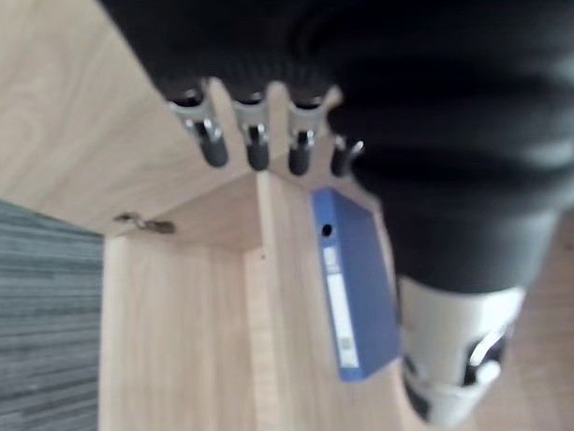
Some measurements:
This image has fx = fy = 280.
Operator: Point to a cabinet.
Robot: (180, 350)
Operator: Where along the depth axis is pixel (20, 389), counting from the camera? Give it in millimeters.
Robot: The depth is 470 millimetres.
Operator: what is distance of pixel (112, 282) to the camera
Give it in millimeters.
Robot: Pixel (112, 282) sits about 596 millimetres away.
Operator: Locate the blue binder and estimate the distance from the camera (millimeters).
Robot: (352, 293), 448 millimetres
